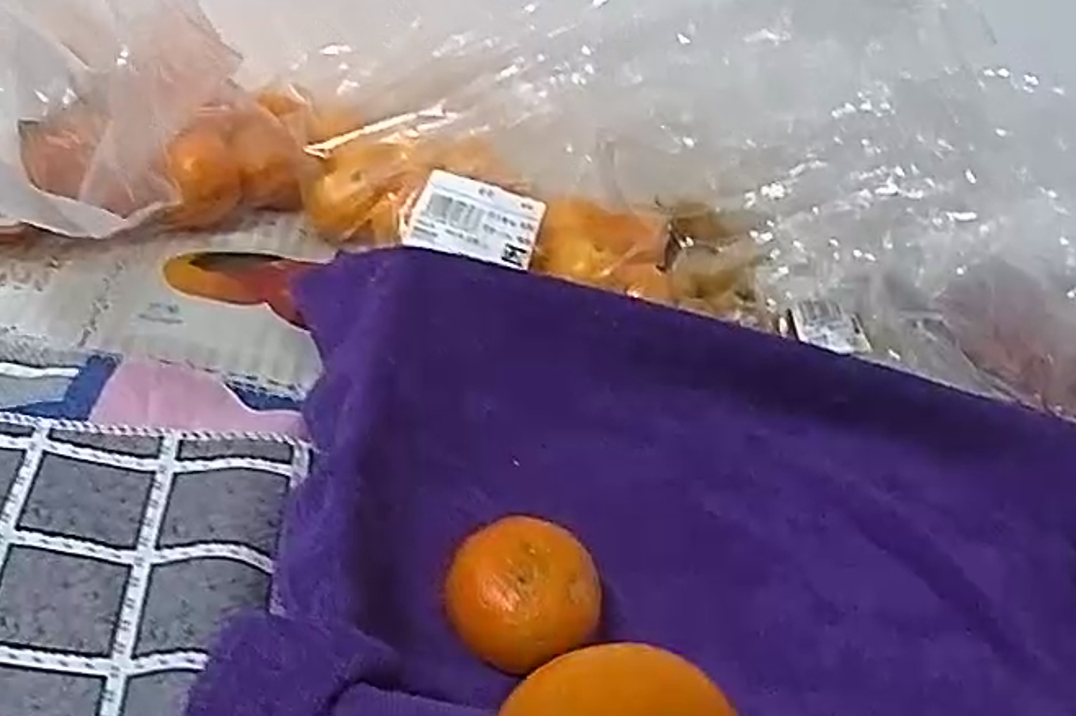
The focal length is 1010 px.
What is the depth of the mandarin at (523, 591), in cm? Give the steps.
Actual size ~ 4.0 cm
Edge pixels: (451, 627), (590, 558)
Size in the image = sqrt((590 - 451)**2 + (627 - 558)**2) = 155 px
Depth = focal length * actual size / size in the image = 1010 * 4.0 / 155 = 26.1 cm
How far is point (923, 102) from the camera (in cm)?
40.6
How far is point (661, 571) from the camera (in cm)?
31.9
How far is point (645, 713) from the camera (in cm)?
10.7
